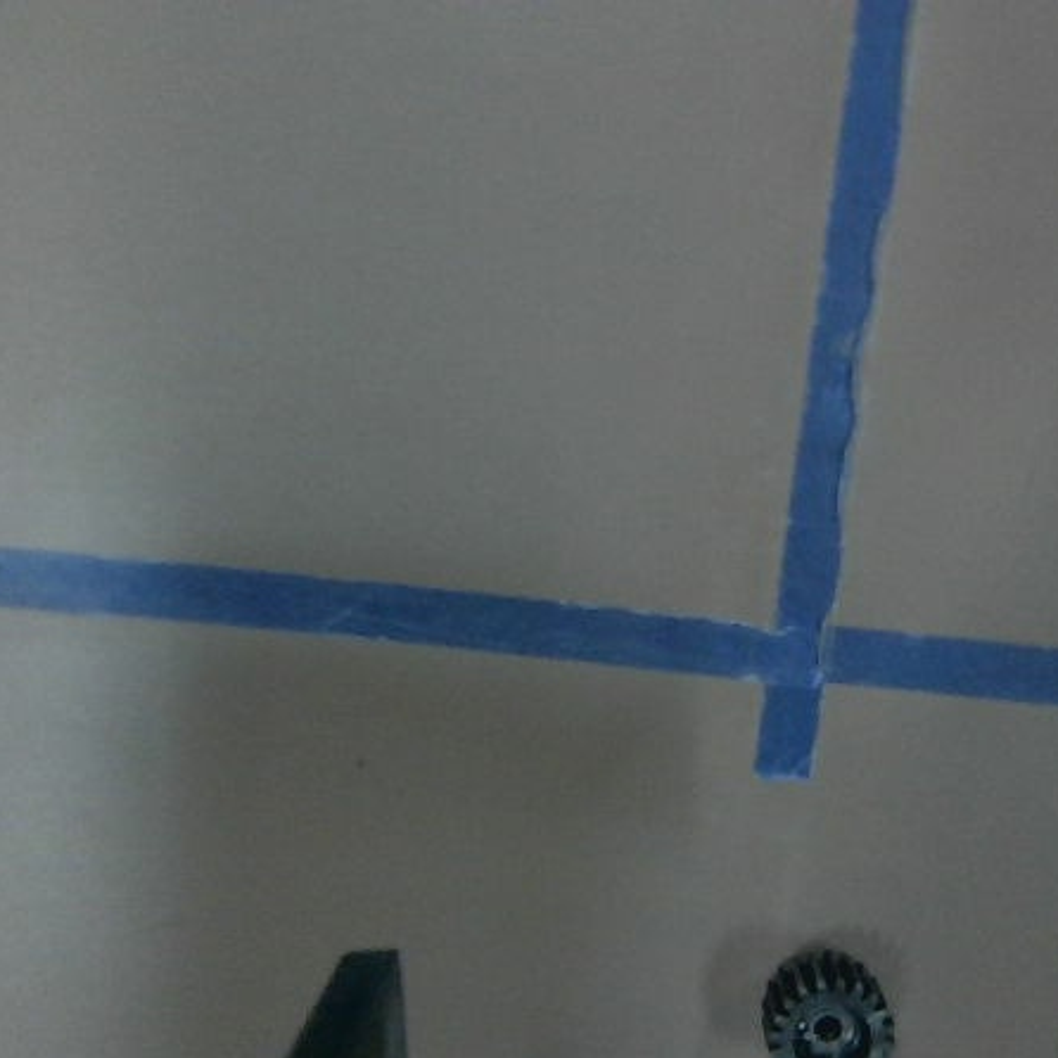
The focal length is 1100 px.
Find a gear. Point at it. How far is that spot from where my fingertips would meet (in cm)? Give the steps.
Where the fingertips would meet: at (727, 968), depth ≈ 16.0 cm
Gear: at (829, 1025), depth ≈ 19.1 cm
Forward = object depth − fingertip depth = 19.1 − 16.0 = 3.1 cm
Right of the fingertips ≈ 2.0 cm
Down from the fingertips ≈ 2.1 cm
Distance = √(forward² + right² + down²) = √(3.1² + 2.0² + 2.1²) = 4.2 cm
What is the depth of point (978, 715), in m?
0.189
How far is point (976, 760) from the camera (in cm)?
19.0
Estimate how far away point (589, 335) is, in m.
0.182
